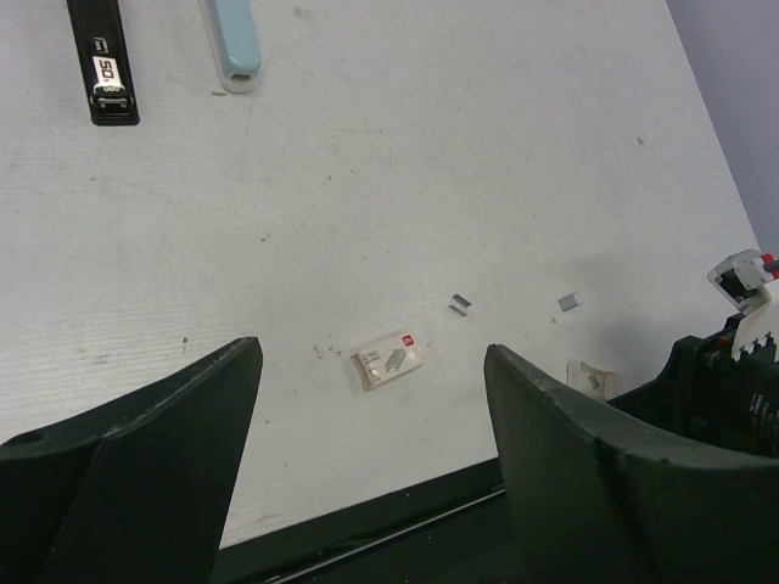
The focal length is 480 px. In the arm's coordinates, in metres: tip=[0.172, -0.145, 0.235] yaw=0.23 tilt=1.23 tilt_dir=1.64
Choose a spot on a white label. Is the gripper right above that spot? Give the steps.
White label: pixel (106, 69)
Spot straight below the gripper: (254, 406)
Error right in the image ≈ -0.127 m
Error up in the image ≈ 0.219 m
Image right, in the arm's axes = (cos(yaw), sin(yaw)) = (cos(0.23), sin(0.23)) = (0.974, 0.228)
Image up, in the arm's axes = (-sin(yaw), cos(yaw)) = (-0.228, 0.974)
Move = error right × image right + error up × image up = -0.127 × (0.974, 0.228) + 0.219 × (-0.228, 0.974) = (-0.174, 0.184) m
Target = tip + move = (0.172, -0.145) + (-0.174, 0.184) = (-0.002, 0.039) m
Distance to move = √((-0.174)² + 0.184²) = 0.253 m
Lined up (within 0.02 m)? 0.253 ≥ 0.02, so no
